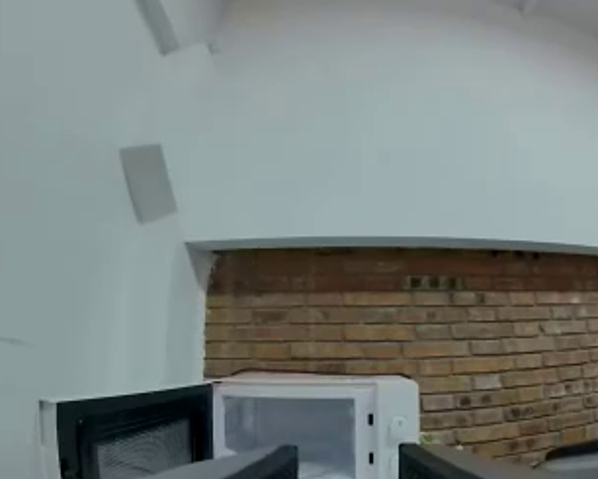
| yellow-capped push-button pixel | can't see any yellow-capped push-button |
